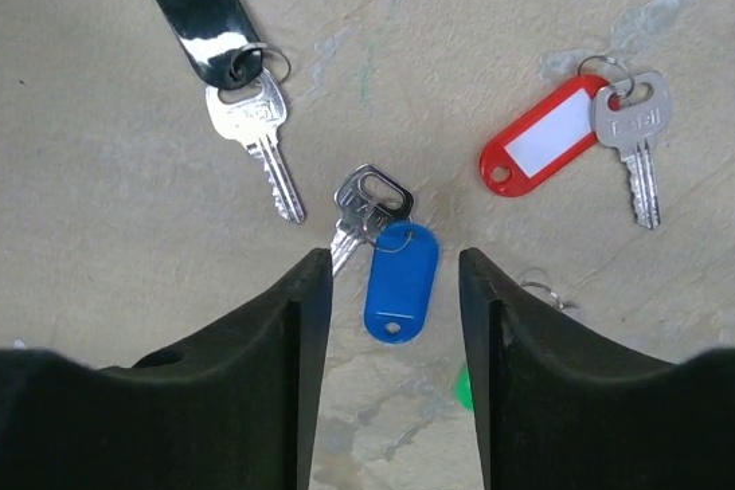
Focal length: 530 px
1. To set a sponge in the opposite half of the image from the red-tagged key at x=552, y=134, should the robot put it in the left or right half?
left
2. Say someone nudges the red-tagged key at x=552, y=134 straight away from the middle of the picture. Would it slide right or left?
right
